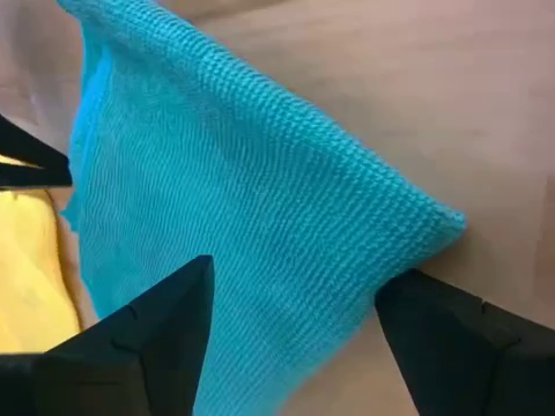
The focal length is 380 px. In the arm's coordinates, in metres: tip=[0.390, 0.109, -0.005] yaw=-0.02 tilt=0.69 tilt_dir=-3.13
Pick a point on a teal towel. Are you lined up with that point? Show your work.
Teal towel: at (294, 237)
Going straight down, the gripper lands at: (306, 268)
Offset right in the picture ≈ -0.006 m
Offset up in the picture ≈ 0.008 m
Picture right, in the arm's axes = (cos(yaw), sin(yaw)) = (cos(-0.02), sin(-0.02)) = (1.000, -0.020)
Picture up, in the arm's axes = (-sin(yaw), cos(yaw)) = (0.020, 1.000)
Move = offset right × picture right + offset up × picture up = -0.006 × (1.000, -0.020) + 0.008 × (0.020, 1.000) = (-0.006, 0.008) m
Target = tip + move = (0.390, 0.109) + (-0.006, 0.008) = (0.384, 0.117) m
Length of the move = √((-0.006)² + 0.008²) = 0.010 m
Lined up (within 0.02 m)? 0.010 < 0.02, so yes
